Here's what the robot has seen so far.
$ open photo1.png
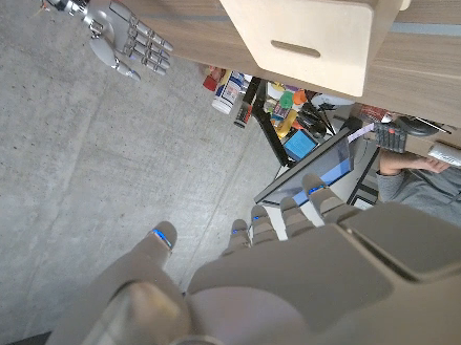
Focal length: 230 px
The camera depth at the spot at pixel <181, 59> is 1.21 metres.
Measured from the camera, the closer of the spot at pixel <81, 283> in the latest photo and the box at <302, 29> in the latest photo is the box at <302, 29> in the latest photo.
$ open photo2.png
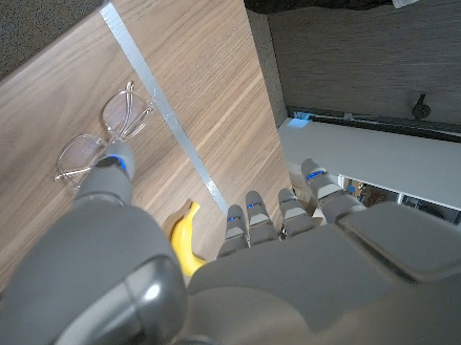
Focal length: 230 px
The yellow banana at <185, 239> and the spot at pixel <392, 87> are 1.67 metres apart.
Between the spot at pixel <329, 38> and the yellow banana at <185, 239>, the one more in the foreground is the yellow banana at <185, 239>.
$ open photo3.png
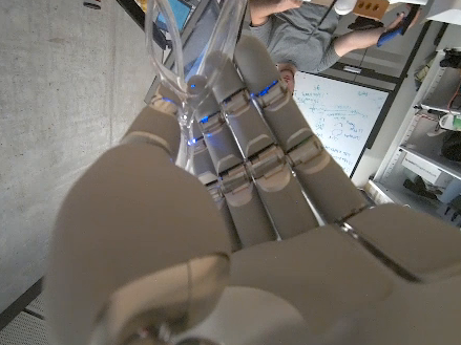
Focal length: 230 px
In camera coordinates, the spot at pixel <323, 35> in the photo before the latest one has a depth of 1.57 metres.
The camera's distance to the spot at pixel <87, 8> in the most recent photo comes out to 1.27 metres.
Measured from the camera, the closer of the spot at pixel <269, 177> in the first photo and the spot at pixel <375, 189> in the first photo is the spot at pixel <375, 189> in the first photo.
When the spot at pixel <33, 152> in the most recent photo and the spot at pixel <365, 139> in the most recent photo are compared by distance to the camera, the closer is the spot at pixel <33, 152> in the most recent photo.
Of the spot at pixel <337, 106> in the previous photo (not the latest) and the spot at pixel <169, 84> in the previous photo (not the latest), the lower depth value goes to the spot at pixel <169, 84> in the previous photo (not the latest).
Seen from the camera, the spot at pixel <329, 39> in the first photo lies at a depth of 0.23 metres.
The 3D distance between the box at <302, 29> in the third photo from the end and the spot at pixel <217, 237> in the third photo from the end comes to 2.10 metres.
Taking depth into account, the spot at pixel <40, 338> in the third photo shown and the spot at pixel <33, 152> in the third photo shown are 0.90 metres apart.
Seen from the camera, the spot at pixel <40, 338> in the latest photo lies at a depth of 1.10 metres.
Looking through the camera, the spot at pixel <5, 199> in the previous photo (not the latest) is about 0.22 metres away.
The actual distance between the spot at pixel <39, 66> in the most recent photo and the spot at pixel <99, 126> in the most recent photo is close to 0.56 metres.
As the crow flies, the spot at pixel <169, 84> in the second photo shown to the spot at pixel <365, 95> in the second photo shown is 1.73 metres.
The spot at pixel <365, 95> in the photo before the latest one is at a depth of 1.70 metres.
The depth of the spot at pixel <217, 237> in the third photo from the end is 2.20 metres.
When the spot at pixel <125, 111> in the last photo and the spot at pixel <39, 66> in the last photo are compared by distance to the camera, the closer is the spot at pixel <39, 66> in the last photo.
